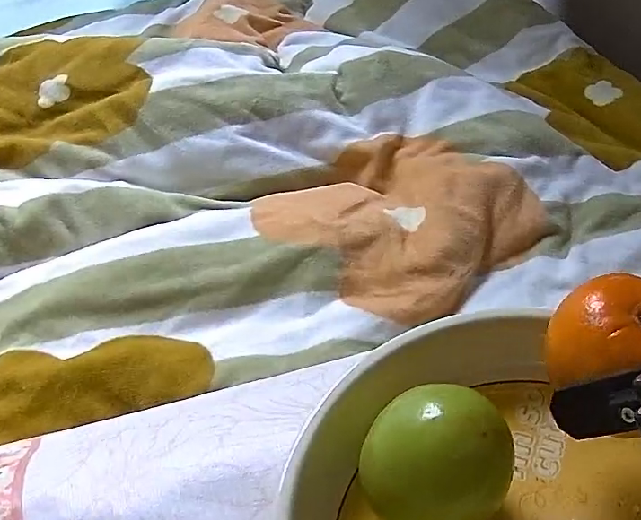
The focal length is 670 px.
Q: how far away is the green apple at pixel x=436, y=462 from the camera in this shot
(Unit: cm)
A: Its depth is about 20.4 centimeters.
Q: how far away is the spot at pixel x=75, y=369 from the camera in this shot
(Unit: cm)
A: Its depth is about 51.8 centimeters.
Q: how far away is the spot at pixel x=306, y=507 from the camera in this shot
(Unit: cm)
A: Its depth is about 21.4 centimeters.
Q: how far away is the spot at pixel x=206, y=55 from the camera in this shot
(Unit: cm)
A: Its depth is about 78.6 centimeters.
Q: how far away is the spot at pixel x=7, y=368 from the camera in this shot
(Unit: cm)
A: Its depth is about 52.9 centimeters.
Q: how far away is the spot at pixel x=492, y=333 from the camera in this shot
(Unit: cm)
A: Its depth is about 26.9 centimeters.
